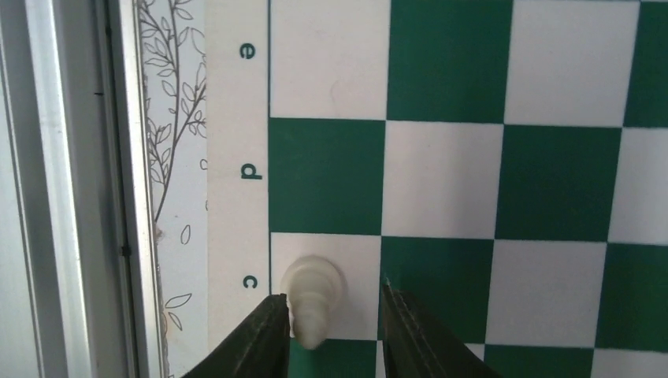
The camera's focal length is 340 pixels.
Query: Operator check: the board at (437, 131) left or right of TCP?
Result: right
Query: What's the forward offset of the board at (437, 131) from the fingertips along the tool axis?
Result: approx. 34 millimeters
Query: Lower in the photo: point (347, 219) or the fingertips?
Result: the fingertips
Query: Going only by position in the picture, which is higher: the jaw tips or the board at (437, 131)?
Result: the board at (437, 131)
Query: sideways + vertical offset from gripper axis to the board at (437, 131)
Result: right: 29 millimeters, up: 43 millimeters
